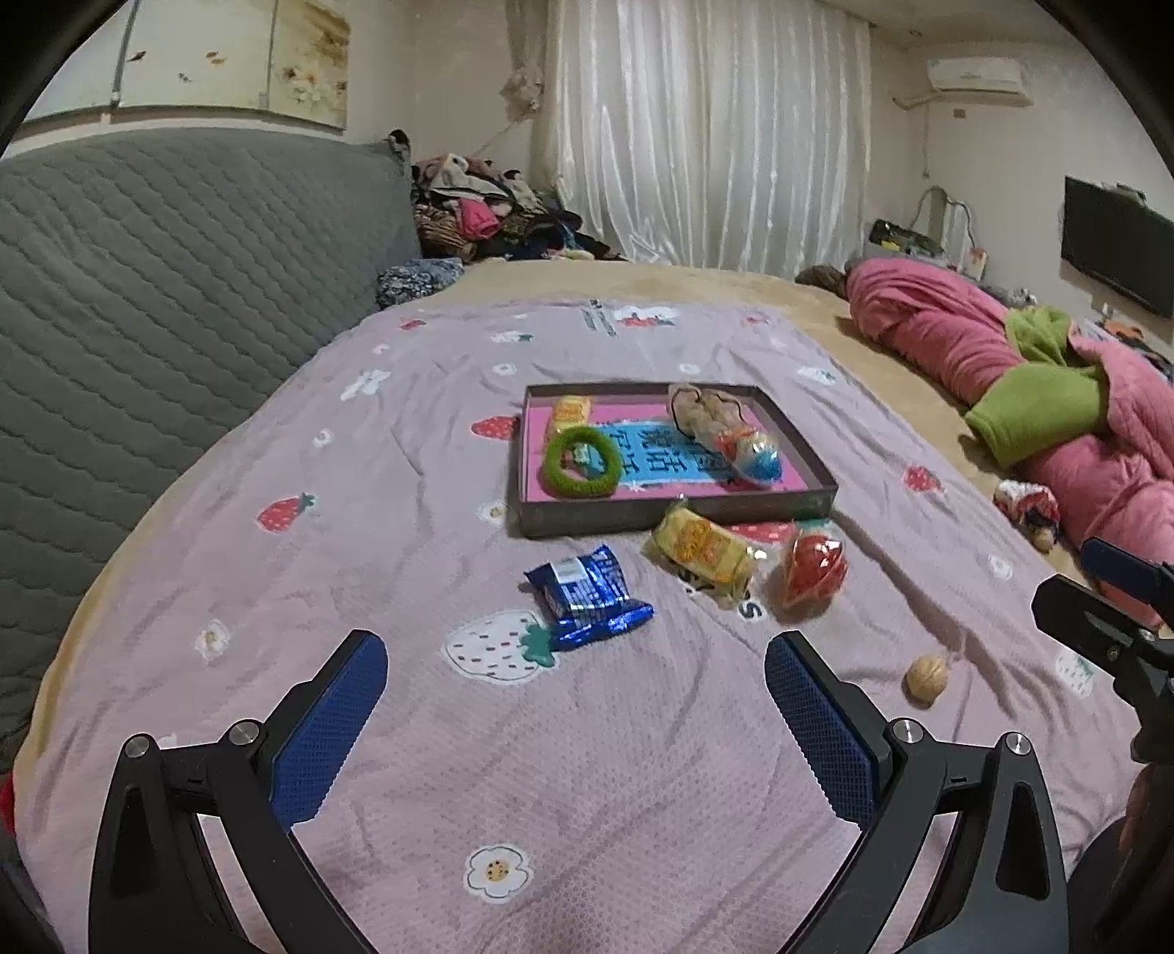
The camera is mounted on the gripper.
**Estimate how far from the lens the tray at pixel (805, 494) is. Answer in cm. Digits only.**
38.8

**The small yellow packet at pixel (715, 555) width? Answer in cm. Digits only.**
4.1

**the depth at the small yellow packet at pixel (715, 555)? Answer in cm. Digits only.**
32.6

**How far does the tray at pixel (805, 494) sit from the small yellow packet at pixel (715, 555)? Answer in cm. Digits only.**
13.4

